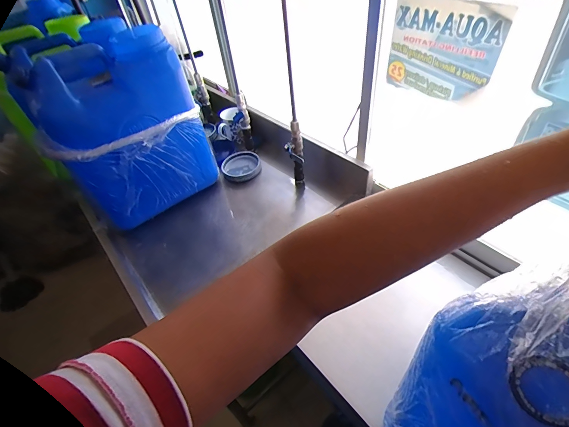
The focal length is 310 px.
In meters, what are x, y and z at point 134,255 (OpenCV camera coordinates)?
(-0.370, 0.105, 0.759)

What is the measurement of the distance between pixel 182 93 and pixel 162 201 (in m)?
0.28

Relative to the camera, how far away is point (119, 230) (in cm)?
82.5

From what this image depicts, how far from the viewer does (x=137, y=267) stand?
0.74 metres

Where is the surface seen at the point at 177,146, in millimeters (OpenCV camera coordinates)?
(-266, -168, 767)

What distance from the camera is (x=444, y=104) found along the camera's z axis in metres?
0.67

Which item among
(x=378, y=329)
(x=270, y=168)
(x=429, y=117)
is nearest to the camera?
(x=378, y=329)

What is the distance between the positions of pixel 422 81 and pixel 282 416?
4.251ft

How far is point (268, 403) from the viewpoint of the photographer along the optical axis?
126.2 cm

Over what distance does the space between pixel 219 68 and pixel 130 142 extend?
0.80 meters

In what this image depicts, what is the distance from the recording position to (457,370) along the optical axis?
0.24 metres

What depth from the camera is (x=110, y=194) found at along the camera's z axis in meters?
0.73

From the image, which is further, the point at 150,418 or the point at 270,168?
the point at 270,168

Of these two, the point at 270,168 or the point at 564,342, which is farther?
the point at 270,168

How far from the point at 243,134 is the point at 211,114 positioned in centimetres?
18.6

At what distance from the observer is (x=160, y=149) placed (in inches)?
28.64

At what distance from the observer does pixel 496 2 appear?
44.4 cm

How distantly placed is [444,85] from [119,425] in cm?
65.0

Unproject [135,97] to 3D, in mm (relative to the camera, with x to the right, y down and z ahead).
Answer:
(-318, -249, 658)

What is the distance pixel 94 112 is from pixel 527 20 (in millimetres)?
764

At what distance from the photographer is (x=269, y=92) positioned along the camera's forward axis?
1200 mm

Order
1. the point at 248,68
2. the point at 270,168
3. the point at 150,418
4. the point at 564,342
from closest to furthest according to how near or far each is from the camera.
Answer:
the point at 150,418
the point at 564,342
the point at 270,168
the point at 248,68

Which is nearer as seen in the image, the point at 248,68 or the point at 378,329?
the point at 378,329
